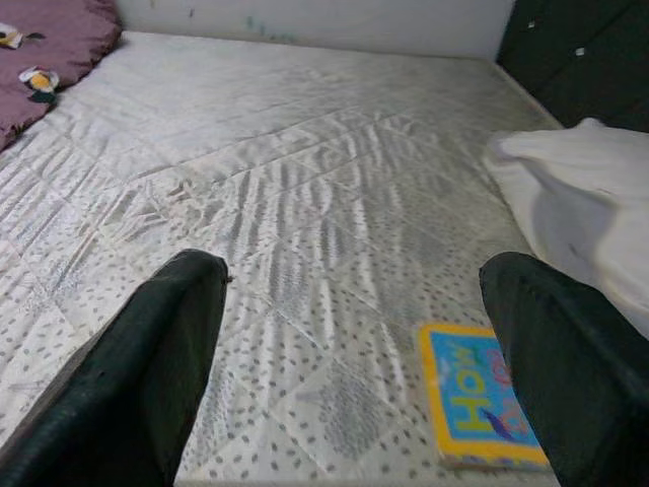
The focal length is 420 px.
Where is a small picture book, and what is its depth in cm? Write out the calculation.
Position in the image: (477, 406)
Opposite edges: (435, 323), (496, 467)
Span in pixels = sqrt((496 - 435)^2 + (467 - 323)^2) = 156 px
True span ≈ 17.5 cm
Distance from the camera = focal length * true span / span in pixels = 420 * 17.5 / 156 = 47.1 cm
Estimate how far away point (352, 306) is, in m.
0.558
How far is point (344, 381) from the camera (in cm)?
47.3
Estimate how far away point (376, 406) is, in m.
0.454
